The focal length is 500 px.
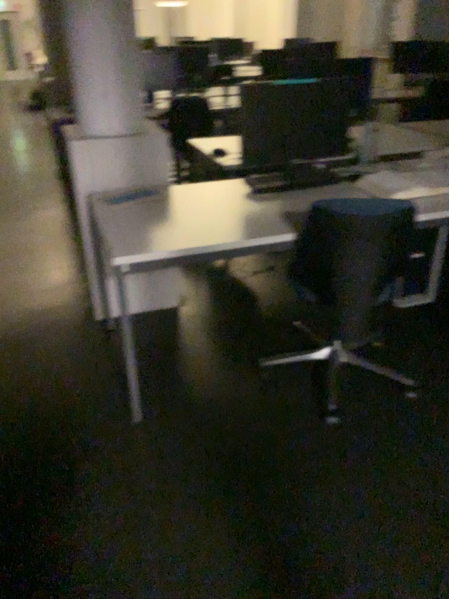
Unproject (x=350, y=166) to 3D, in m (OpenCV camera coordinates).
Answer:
(0.63, -0.63, 2.50)

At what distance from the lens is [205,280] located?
10.3 ft

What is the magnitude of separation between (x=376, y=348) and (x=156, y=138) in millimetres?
1444

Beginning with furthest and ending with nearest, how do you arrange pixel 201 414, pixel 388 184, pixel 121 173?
pixel 121 173, pixel 388 184, pixel 201 414

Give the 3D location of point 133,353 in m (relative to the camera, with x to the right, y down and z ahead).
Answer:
(-0.44, 0.29, 2.45)

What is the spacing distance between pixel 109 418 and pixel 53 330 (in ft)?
2.65

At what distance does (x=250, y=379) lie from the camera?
227cm

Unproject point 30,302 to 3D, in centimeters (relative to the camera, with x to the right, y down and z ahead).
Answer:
(-113, 5, 295)

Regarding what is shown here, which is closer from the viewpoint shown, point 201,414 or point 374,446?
point 374,446

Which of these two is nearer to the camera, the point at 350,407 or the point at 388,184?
the point at 350,407

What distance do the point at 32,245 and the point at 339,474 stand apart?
9.36 feet

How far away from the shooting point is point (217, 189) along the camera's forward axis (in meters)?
2.36

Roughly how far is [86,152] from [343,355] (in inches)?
59.7

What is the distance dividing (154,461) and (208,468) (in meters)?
0.20

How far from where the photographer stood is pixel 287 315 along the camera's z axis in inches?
108

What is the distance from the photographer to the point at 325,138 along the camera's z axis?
7.99 ft

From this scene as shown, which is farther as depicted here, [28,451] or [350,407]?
[350,407]

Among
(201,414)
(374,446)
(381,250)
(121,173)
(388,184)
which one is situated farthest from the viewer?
(121,173)

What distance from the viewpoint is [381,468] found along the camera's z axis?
5.90 feet

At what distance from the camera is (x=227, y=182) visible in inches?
96.3

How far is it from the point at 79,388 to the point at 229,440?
0.73 metres

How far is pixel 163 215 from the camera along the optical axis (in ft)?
6.76

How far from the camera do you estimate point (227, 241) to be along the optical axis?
1842 mm
